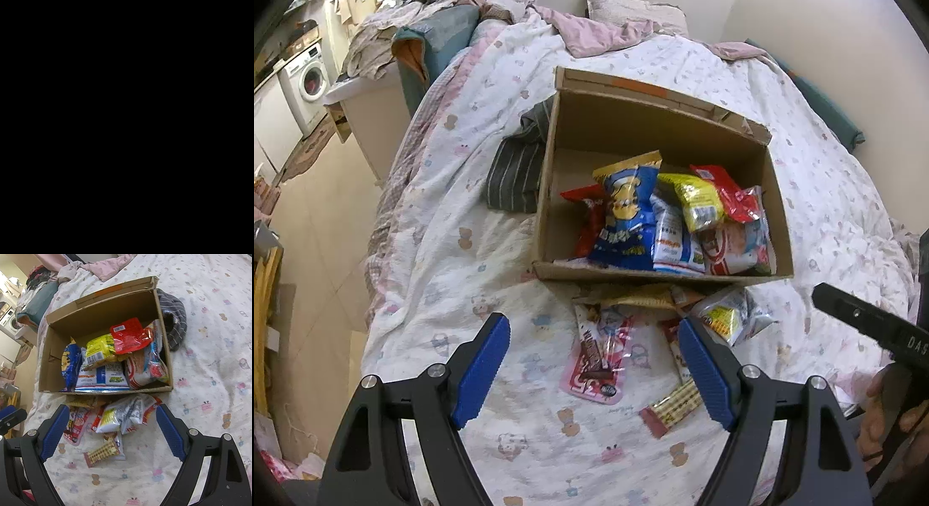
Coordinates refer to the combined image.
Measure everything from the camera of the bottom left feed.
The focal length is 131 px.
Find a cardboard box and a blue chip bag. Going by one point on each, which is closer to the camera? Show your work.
Cardboard box: at (44, 357), depth ~ 29.7 cm
Blue chip bag: at (70, 366), depth ~ 25.5 cm
Comparison: 25.5 < 29.7
Closer to the camera: blue chip bag
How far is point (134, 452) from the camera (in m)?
0.203
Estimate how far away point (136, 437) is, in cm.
21.8
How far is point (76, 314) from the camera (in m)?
0.277
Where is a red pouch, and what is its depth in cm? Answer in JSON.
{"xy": [130, 335], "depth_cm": 23.7}
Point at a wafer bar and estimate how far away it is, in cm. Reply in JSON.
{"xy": [101, 452], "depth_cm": 20.7}
